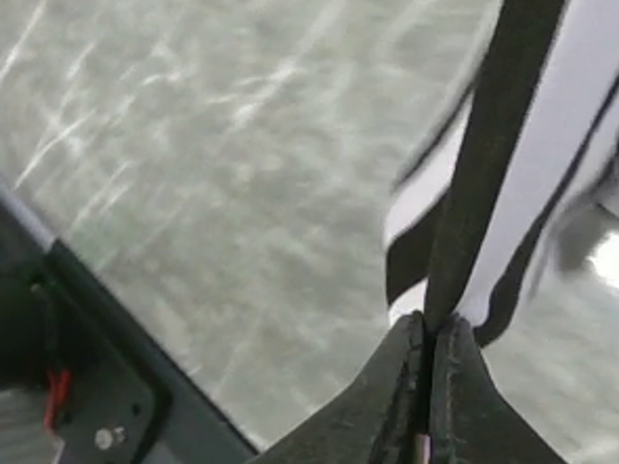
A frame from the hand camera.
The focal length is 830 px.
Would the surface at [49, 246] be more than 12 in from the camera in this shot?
Yes

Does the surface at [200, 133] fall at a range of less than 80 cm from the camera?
Yes

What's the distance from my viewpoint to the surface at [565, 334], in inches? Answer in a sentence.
The surface at [565, 334] lies at roughly 11.1 in from the camera.

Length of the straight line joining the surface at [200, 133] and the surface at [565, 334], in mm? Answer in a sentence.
Going straight from the surface at [200, 133] to the surface at [565, 334] covers 200 mm.

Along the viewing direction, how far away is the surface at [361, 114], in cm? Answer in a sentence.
Along the camera's viewing axis, the surface at [361, 114] is 33.5 cm out.

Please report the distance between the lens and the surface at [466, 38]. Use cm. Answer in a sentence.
In camera coordinates, the surface at [466, 38] has a depth of 30.0 cm.

